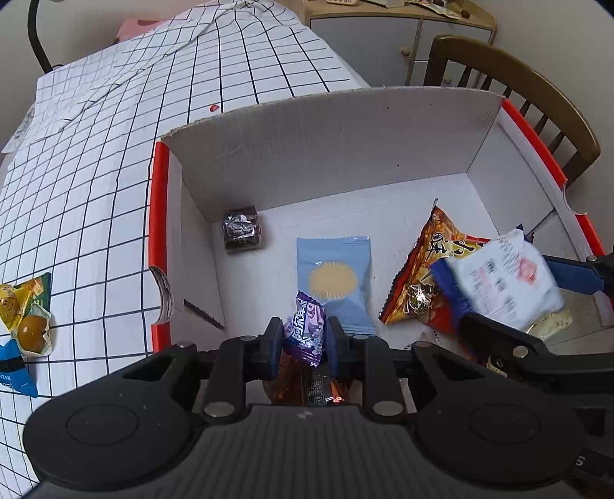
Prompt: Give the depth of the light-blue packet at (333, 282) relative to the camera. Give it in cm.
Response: roughly 20.5 cm

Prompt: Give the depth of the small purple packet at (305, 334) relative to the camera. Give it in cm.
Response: roughly 14.4 cm

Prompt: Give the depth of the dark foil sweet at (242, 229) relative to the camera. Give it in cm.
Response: roughly 22.2 cm

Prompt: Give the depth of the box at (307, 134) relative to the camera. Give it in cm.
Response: roughly 19.0 cm

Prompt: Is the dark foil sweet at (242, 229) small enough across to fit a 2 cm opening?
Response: no

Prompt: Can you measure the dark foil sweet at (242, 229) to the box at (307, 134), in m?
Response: roughly 0.088 m

